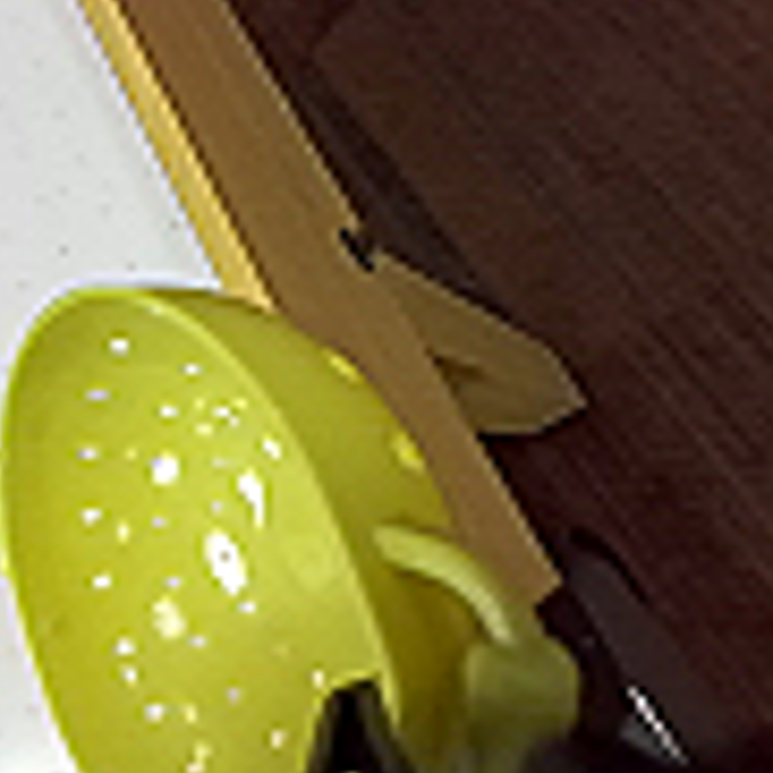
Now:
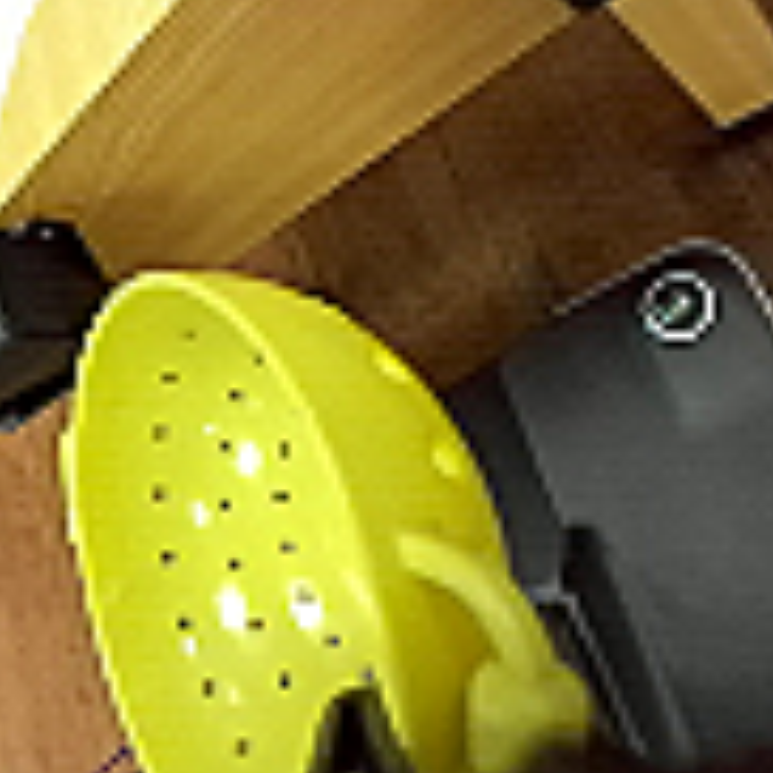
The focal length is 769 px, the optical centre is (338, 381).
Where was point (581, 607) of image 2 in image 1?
out of view
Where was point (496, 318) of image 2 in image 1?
hidden
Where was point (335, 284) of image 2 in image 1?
hidden
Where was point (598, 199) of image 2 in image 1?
hidden
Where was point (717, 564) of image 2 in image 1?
out of view
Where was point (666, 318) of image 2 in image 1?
hidden
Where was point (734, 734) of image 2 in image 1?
out of view
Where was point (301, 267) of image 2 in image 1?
hidden
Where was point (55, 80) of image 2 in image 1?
out of view
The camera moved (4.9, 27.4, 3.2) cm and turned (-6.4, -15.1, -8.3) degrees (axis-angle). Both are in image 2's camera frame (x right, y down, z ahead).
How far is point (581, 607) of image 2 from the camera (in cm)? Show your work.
Same point in image 1: out of view, so can't triangulate
Estimated depth ≈ 61.6 cm
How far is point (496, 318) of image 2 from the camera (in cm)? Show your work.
Same point in image 1: hidden, so can't triangulate
Estimated depth ≈ 103.2 cm
